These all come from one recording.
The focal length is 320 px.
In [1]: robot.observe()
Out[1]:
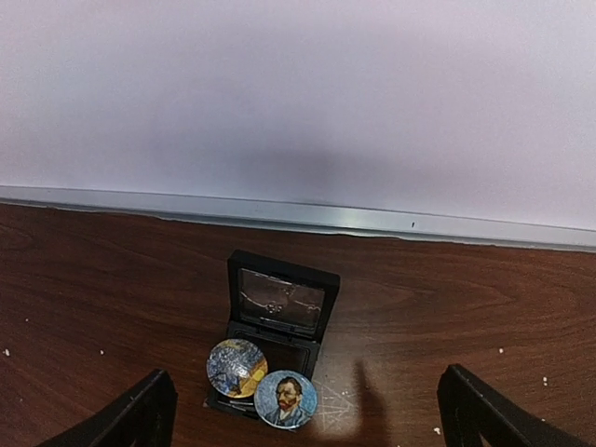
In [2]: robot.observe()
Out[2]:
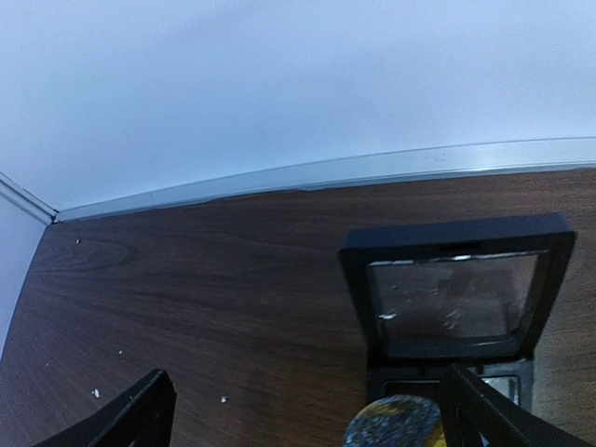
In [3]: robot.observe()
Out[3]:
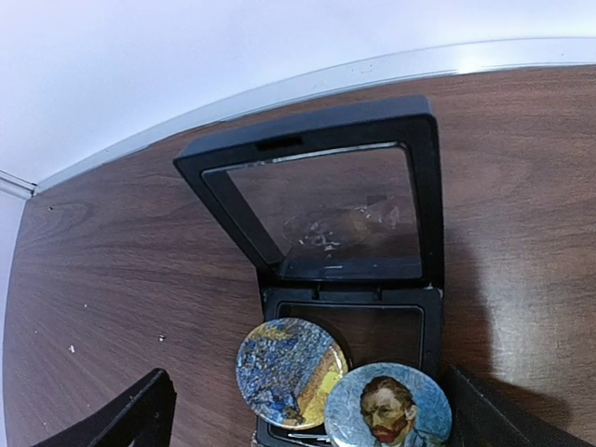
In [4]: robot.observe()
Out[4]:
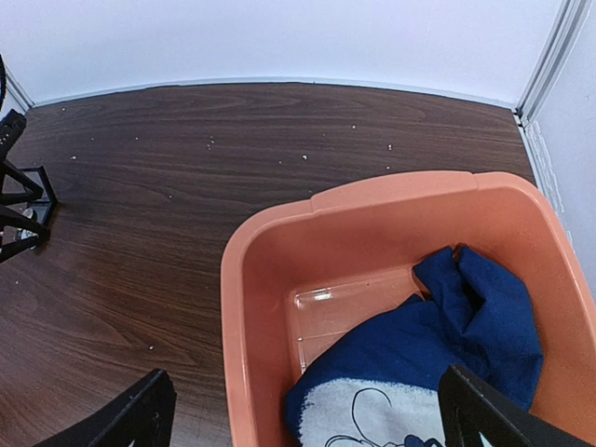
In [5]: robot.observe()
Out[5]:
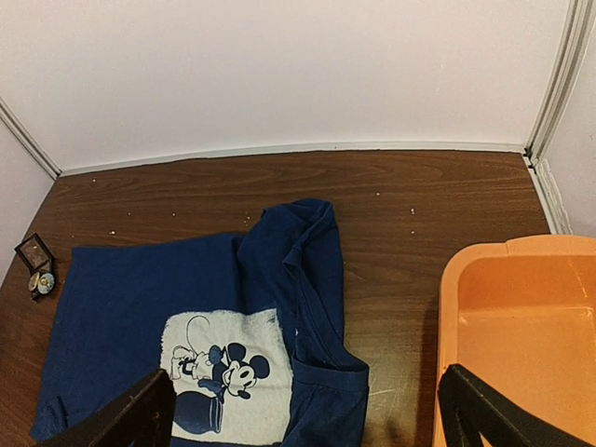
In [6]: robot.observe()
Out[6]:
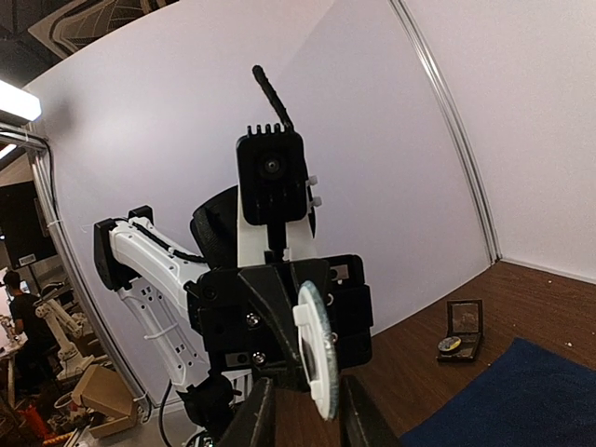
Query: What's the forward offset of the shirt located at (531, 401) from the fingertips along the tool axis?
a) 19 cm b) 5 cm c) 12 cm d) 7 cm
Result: c
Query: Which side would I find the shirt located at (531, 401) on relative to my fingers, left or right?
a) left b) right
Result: b
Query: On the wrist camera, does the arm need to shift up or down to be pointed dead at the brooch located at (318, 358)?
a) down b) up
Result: b
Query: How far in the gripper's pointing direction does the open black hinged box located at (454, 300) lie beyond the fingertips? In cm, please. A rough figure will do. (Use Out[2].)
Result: 1 cm
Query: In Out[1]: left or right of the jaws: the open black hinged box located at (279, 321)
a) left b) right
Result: a
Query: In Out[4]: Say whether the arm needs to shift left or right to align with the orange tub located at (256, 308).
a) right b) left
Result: b
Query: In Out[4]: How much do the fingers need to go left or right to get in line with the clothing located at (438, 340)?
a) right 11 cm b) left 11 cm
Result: a
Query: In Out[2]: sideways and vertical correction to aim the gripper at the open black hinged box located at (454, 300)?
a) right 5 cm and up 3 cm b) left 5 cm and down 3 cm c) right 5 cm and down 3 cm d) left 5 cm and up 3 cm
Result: a
